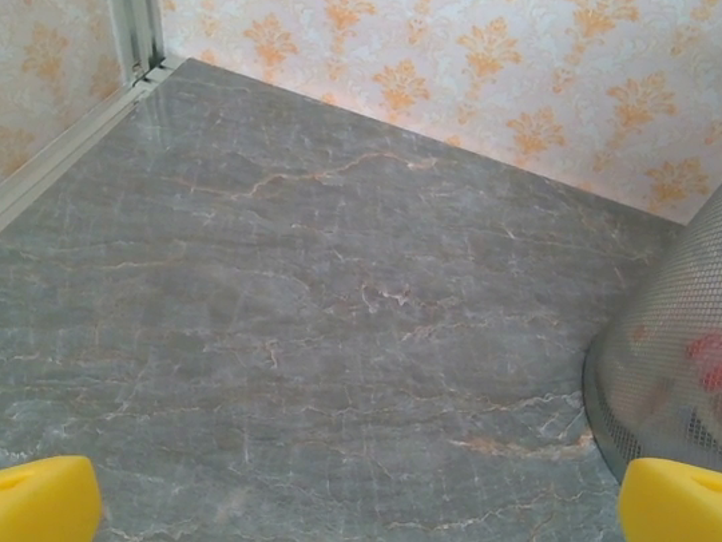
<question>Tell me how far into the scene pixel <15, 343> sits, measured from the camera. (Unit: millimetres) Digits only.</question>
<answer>333</answer>
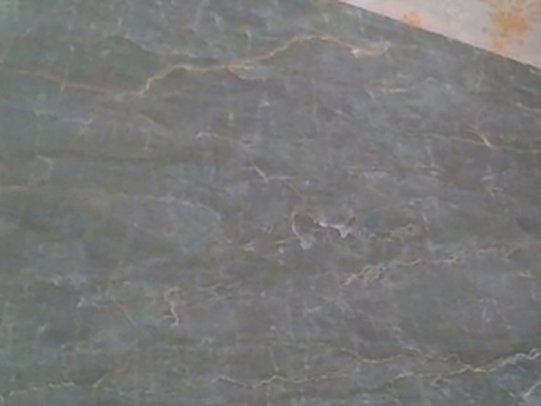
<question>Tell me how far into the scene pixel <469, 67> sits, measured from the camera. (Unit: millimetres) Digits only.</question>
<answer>531</answer>
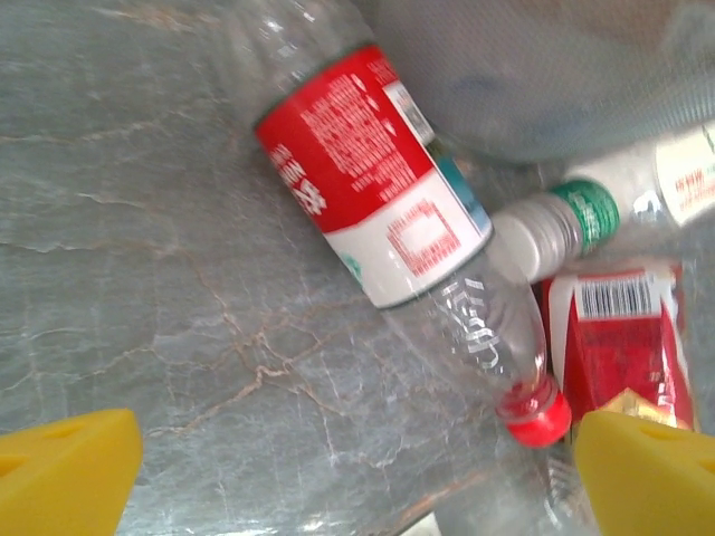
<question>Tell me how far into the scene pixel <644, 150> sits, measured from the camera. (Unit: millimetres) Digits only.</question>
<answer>221</answer>
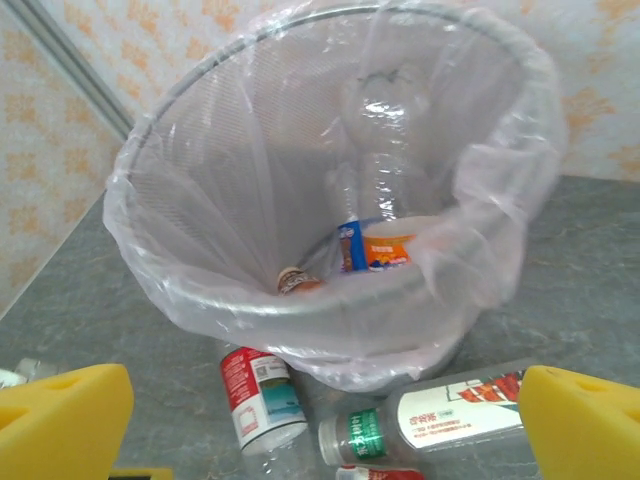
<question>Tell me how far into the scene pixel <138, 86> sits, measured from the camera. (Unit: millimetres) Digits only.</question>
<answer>702</answer>
